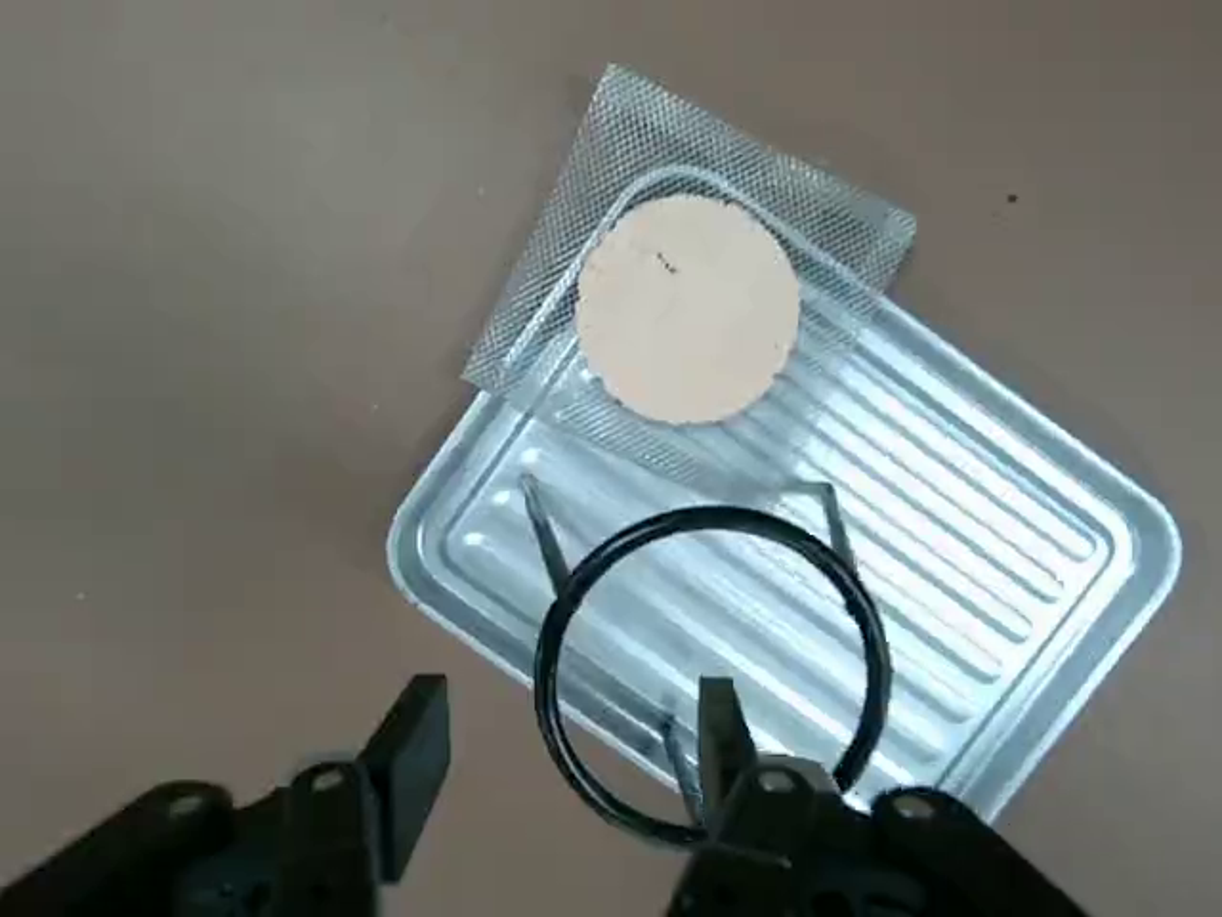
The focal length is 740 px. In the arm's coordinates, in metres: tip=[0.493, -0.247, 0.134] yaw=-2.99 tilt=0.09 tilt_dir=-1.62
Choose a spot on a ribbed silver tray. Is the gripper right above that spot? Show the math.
Ribbed silver tray: at (1032, 554)
Where the gripper would land: (593, 582)
Gap right in the picture ≈ 0.173 m
Gap up in the picture ≈ 0.010 m
Picture right, in the arm's axes = (cos(yaw), sin(yaw)) = (cos(-2.99), sin(-2.99)) = (-0.989, -0.151)
Picture up, in the arm's axes = (-sin(yaw), cos(yaw)) = (0.151, -0.989)
Move = gap right * picture right + gap up * picture up = 0.173 * (-0.989, -0.151) + 0.010 * (0.151, -0.989) = (-0.170, -0.036) m
Target = tip + move = (0.493, -0.247) + (-0.170, -0.036) = (0.323, -0.283) m
Length of the move = sqrt((-0.170)^2 + (-0.036)^2) = 0.174 m
Lined up (within 0.02 m)? 0.174 >= 0.02, so no
